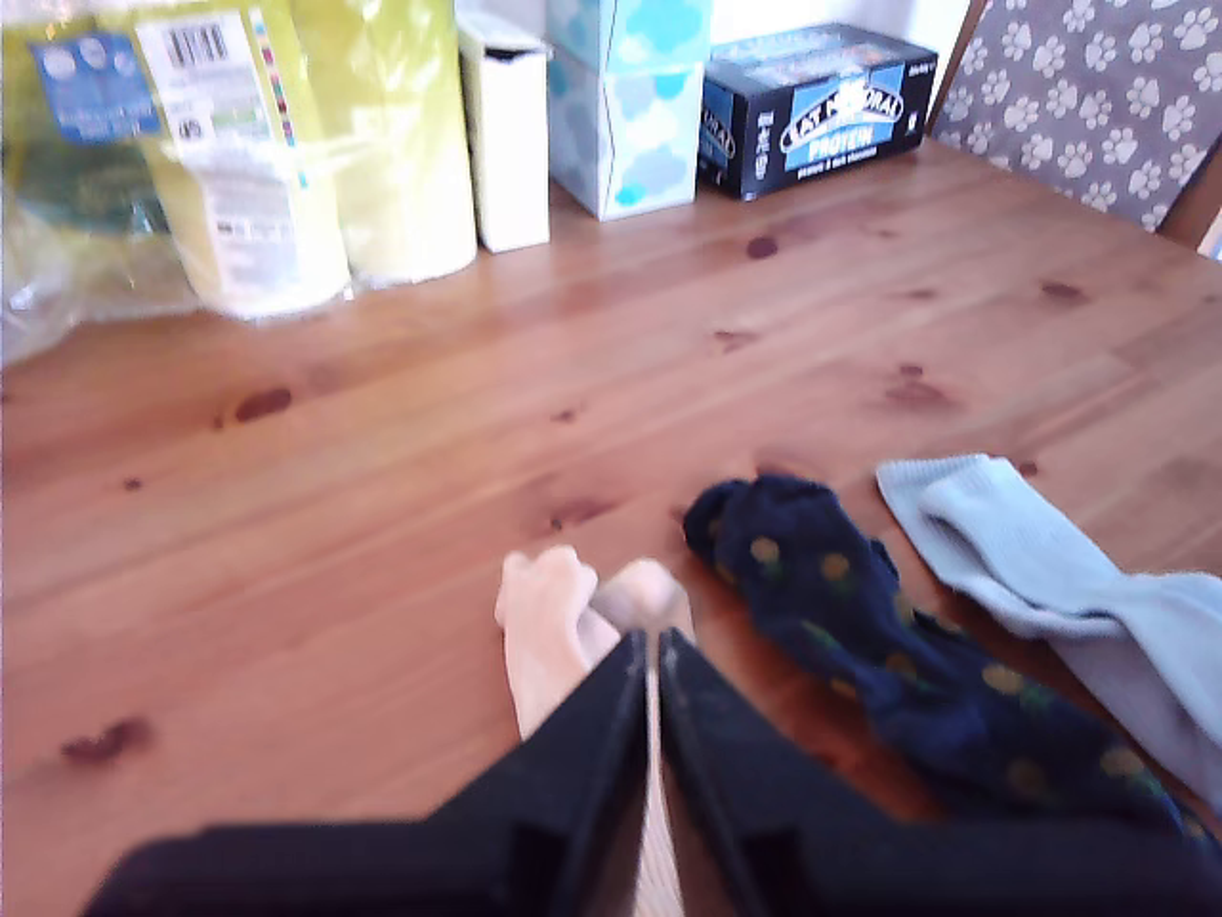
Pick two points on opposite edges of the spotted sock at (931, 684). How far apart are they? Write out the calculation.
Physical span ≈ 21.3 cm
Edge pixels: (705, 491), (1078, 810)
Span in pixels = sqrt((1078 - 705)^2 + (810 - 491)^2) = 491 px
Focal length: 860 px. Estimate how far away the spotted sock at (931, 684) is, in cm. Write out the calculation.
Depth = focal length * physical span / span in pixels = 860 * 21.3 / 491 = 37.3 cm
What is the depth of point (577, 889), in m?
0.078
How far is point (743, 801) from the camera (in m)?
0.083
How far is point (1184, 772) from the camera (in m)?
0.357
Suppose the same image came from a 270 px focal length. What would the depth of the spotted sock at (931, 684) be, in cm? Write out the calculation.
Depth = focal length * physical span / span in pixels = 270 * 21.3 / 491 = 11.7 cm
